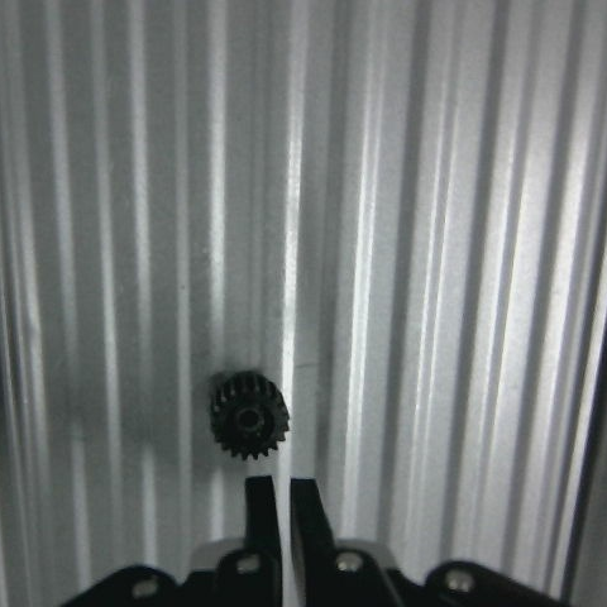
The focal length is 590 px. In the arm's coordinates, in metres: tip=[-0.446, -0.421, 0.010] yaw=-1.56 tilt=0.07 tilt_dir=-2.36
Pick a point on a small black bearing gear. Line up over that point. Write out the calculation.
Small black bearing gear: at (248, 407)
Going straight down, the gripper lands at: (275, 490)
Gap right in the picture ≈ -0.008 m
Gap up in the picture ≈ 0.029 m
Picture right, in the arm's axes = (cos(yaw), sin(yaw)) = (cos(-1.56), sin(-1.56)) = (0.011, -1.000)
Picture up, in the arm's axes = (-sin(yaw), cos(yaw)) = (1.000, 0.011)
Move = gap right * picture right + gap up * picture up = -0.008 * (0.011, -1.000) + 0.029 * (1.000, 0.011) = (0.029, 0.008) m
Goal = tip + move = (-0.446, -0.421) + (0.029, 0.008) = (-0.417, -0.413) m
Distance to move = sqrt(0.029^2 + 0.008^2) = 0.030 m
Lined up to begin with (within 0.02 m)? 0.030 >= 0.02, so no
